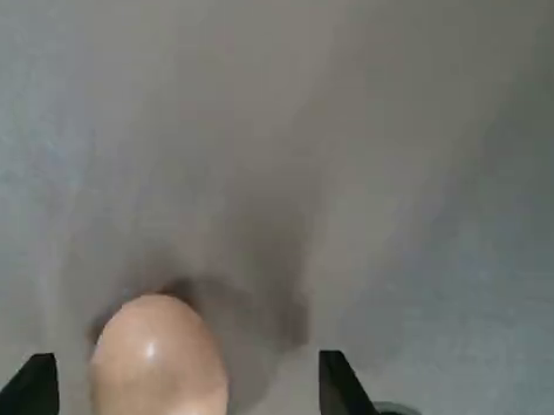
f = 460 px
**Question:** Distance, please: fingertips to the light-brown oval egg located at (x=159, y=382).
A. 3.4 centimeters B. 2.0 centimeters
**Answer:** A

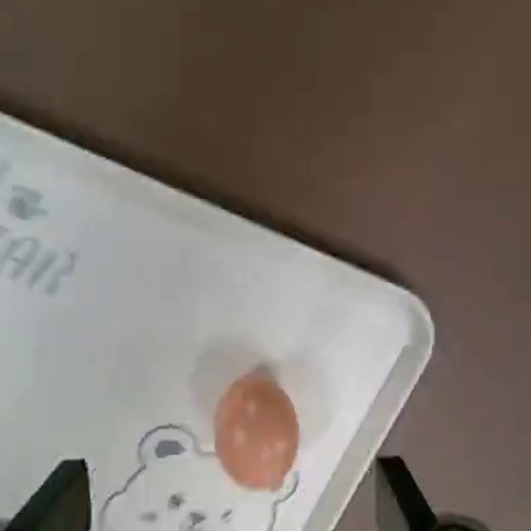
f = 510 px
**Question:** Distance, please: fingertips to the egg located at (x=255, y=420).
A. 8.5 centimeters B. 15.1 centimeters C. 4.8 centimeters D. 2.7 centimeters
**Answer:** A

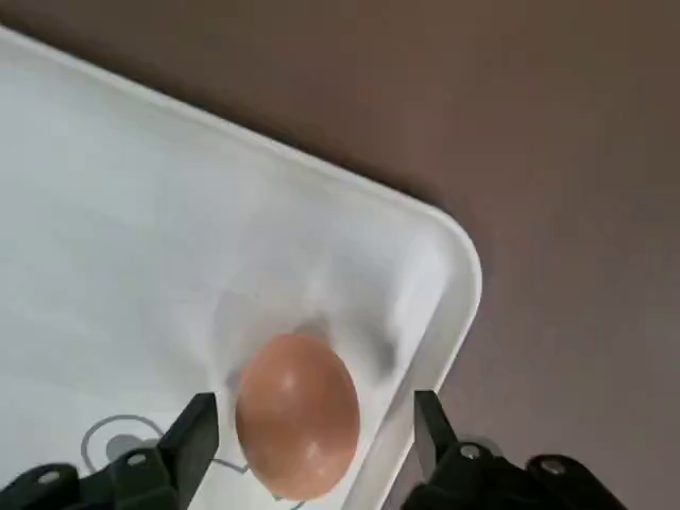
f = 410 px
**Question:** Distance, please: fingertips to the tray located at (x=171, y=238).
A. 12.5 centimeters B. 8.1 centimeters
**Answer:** B

